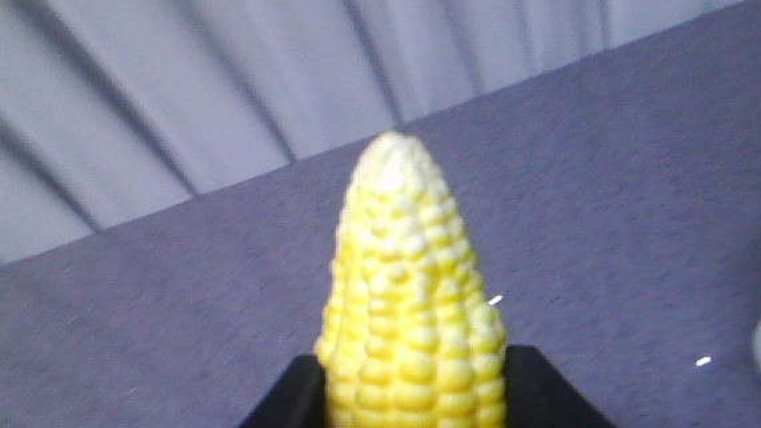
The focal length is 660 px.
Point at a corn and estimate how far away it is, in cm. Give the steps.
Position in the image: (413, 340)
Edges: (317, 354), (503, 354)
Span in pixels = 503 - 317 = 186 px
Actual span: about 3.0 cm
Depth = focal length * actual span / span in pixels = 660 * 3.0 / 186 = 10.6 cm
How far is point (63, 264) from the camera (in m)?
0.739
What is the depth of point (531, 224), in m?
0.591
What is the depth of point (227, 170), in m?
0.732
